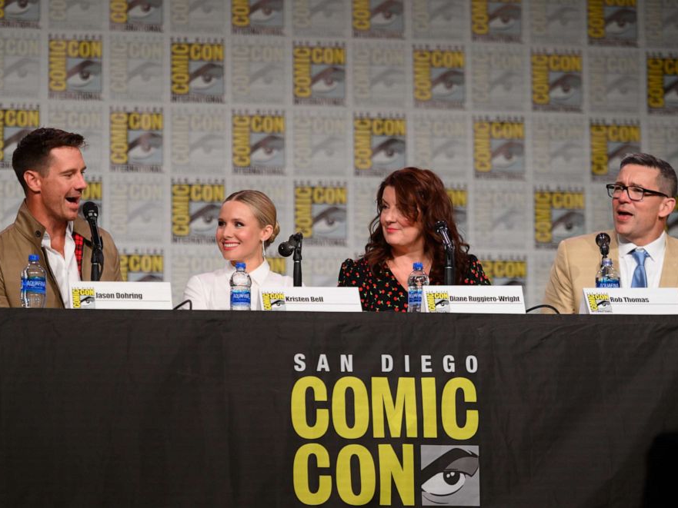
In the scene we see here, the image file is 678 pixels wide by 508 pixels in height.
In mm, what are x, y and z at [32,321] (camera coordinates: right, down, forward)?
(-779, 172, 4948)

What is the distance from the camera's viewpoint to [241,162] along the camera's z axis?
999 centimetres

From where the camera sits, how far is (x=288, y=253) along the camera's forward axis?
20.8ft

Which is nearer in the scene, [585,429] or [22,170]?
[585,429]

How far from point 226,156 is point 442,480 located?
5122mm

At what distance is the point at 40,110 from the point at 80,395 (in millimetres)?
4982

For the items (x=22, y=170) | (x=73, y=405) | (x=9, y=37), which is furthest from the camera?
(x=9, y=37)

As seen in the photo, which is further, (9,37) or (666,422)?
(9,37)

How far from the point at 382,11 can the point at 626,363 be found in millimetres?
5317

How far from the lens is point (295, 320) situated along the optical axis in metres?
5.14

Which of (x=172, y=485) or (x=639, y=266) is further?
(x=639, y=266)

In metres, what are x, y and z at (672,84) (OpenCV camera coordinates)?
(1.84, -0.93, 10.69)

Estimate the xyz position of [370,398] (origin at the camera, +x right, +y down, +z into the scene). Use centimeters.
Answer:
(8, 38, 511)

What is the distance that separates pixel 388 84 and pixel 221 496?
18.4 feet

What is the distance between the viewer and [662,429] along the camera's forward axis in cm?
527

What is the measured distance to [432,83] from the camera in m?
10.4

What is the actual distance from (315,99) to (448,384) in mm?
5152

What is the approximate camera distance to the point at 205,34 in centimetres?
1008

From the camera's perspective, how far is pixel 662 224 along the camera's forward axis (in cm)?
763

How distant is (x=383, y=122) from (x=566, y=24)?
1207 mm

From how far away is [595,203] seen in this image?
34.4 feet

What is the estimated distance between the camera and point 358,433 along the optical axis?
16.6 ft

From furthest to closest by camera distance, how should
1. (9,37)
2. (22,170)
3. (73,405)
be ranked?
(9,37)
(22,170)
(73,405)
